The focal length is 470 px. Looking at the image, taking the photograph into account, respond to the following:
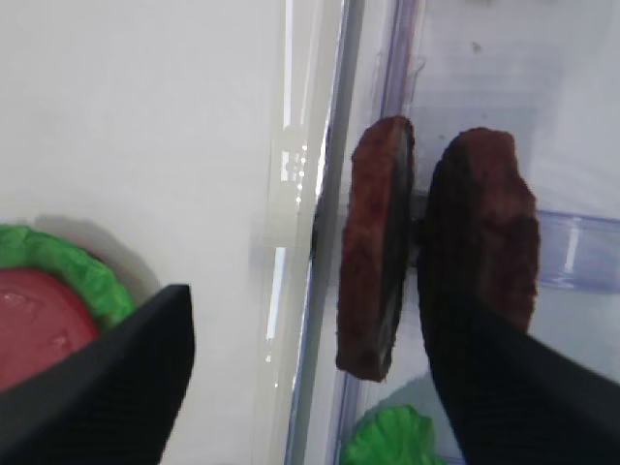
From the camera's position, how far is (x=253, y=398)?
0.234 m

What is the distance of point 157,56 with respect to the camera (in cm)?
21.3

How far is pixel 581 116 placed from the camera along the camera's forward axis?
20.9 centimetres

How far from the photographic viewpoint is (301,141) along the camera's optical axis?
215 mm

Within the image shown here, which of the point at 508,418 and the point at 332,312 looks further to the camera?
the point at 332,312

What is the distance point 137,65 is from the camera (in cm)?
21.4

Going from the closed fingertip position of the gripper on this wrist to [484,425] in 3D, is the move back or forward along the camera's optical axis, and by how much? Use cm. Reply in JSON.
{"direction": "back", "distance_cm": 3.2}

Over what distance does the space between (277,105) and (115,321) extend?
118 mm

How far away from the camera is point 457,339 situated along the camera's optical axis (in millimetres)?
102

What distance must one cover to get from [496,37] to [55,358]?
23.2cm

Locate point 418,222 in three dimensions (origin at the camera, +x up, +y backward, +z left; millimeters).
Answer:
(-2, -214, -48)

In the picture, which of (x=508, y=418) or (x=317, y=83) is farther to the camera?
(x=317, y=83)

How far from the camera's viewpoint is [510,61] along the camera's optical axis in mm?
207

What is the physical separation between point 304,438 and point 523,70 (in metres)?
0.200

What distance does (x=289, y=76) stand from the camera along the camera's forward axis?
21.2cm

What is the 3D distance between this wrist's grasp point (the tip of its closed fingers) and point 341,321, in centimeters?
1.8

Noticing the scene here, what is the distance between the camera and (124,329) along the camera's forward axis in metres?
0.093

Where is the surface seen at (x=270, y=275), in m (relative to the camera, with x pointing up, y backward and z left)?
(-0.028, -0.224, 0.020)

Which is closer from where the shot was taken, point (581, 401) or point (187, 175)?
point (581, 401)

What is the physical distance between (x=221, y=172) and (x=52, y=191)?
0.080 m

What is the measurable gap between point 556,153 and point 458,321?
0.472 feet

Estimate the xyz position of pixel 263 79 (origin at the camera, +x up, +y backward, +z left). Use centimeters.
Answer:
(6.2, -21.2, 2.2)

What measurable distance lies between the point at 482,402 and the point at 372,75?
15.6cm

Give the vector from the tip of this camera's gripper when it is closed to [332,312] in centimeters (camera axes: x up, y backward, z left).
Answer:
(-2.1, -10.6, -1.0)

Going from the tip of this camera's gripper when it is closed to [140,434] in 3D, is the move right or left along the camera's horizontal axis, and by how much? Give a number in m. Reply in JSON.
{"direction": "left", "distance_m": 0.032}

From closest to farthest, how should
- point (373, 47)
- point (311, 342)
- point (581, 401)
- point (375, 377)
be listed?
1. point (581, 401)
2. point (375, 377)
3. point (373, 47)
4. point (311, 342)

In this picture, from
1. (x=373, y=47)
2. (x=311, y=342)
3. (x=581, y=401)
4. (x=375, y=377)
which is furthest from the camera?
(x=311, y=342)
